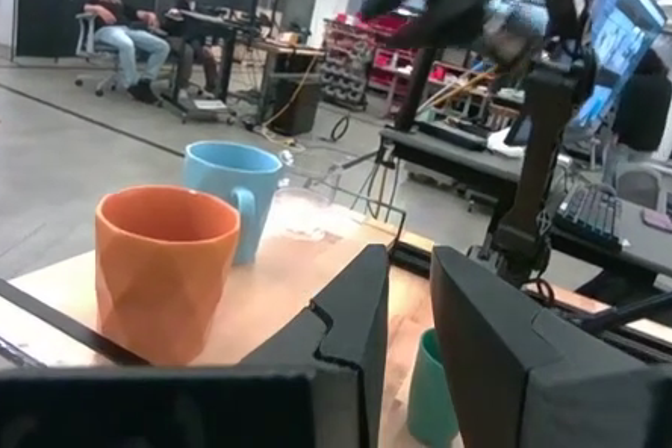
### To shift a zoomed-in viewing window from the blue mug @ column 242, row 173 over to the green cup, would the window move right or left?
right

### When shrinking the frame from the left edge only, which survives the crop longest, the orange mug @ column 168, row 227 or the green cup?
the green cup

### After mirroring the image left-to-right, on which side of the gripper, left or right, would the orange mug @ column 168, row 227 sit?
right

